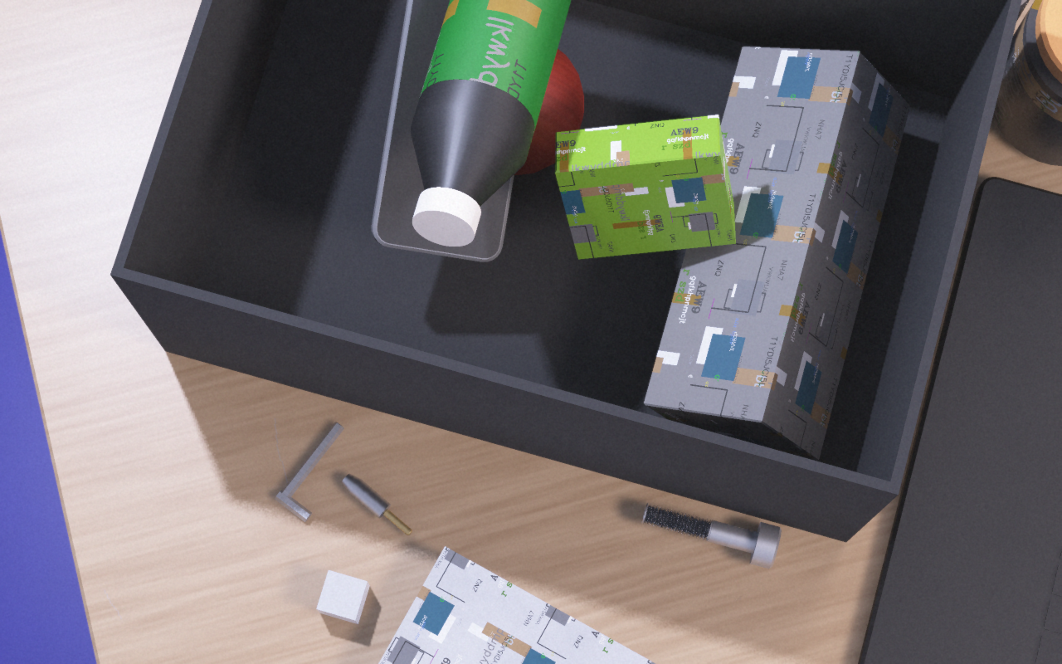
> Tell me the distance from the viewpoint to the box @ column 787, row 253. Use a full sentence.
The z-distance from the camera to the box @ column 787, row 253 is 114.9cm.
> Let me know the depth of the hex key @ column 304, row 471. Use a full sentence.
Looking through the camera, the hex key @ column 304, row 471 is about 121.1cm away.
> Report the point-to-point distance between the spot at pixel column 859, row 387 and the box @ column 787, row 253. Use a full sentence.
The estimated distance from the box @ column 787, row 253 to the spot at pixel column 859, row 387 is 11.3cm.
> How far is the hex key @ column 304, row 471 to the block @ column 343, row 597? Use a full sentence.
The straight-line distance between the hex key @ column 304, row 471 and the block @ column 343, row 597 is 7.4cm.
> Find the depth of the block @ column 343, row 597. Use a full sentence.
Along the camera's viewing axis, the block @ column 343, row 597 is 118.1cm out.
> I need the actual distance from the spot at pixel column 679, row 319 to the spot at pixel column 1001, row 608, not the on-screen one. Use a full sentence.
From the spot at pixel column 679, row 319 to the spot at pixel column 1001, row 608 it is 22.8cm.
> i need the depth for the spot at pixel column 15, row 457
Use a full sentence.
The depth of the spot at pixel column 15, row 457 is 190.6cm.
